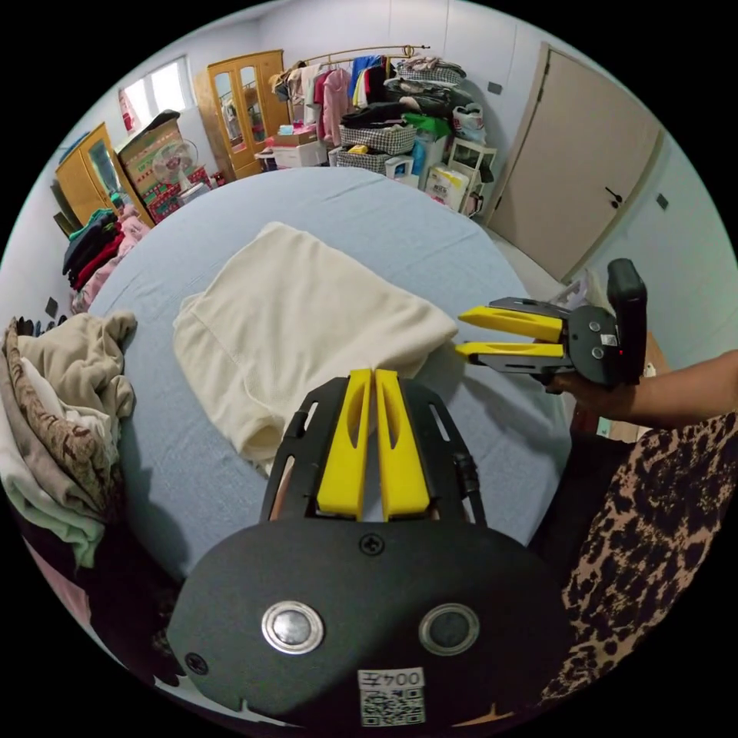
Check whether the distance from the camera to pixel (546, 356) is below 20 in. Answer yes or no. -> Yes
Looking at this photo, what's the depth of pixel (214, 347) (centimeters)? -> 28 cm
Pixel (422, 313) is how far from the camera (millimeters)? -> 284 mm
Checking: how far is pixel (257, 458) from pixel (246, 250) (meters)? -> 0.37 m
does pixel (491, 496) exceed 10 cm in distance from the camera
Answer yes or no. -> Yes
